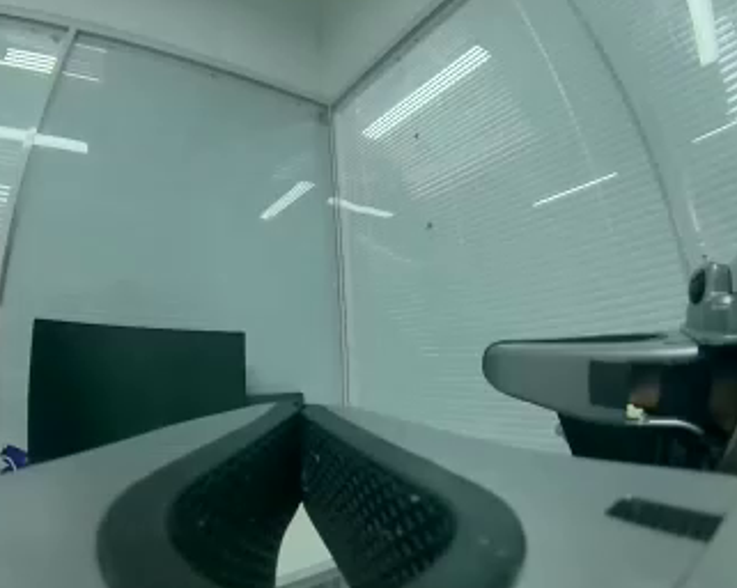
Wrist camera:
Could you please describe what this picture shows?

The picture shows dark, textured gripper fingers in front of a dark rectangular panel and a grey mechanical device, with glass walls and blinds reflecting ceiling lights behind them.

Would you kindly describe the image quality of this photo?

Slightly blurry, with a greenish tint.

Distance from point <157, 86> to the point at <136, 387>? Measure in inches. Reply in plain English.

That's roughly 43.5 in.

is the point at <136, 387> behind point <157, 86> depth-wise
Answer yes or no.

No.

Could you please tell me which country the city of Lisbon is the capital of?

Lisbon is the capital of Portugal.

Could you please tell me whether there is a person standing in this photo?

No, there is no person standing in the photo.

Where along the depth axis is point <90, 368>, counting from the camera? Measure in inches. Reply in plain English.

I'd estimate 26.9 in.

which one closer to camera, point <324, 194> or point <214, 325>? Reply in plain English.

Looks like point <214, 325>.

